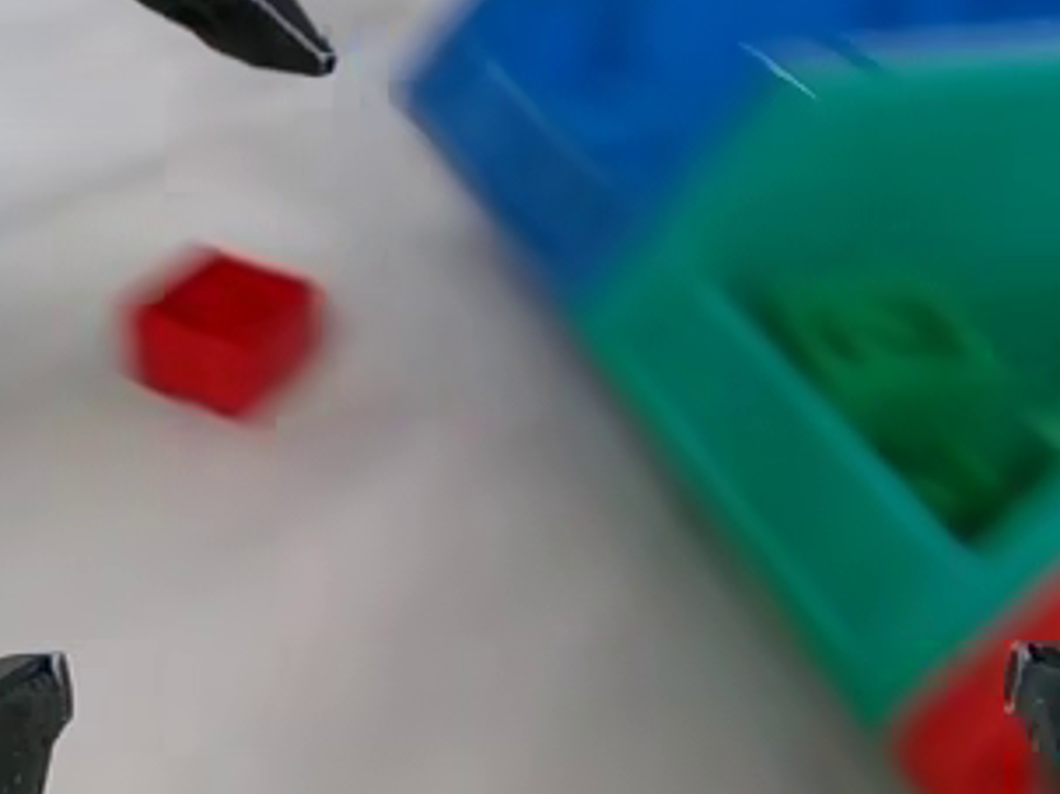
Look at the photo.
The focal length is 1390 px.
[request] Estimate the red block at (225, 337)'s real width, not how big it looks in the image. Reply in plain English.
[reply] That'd be about 40 mm.
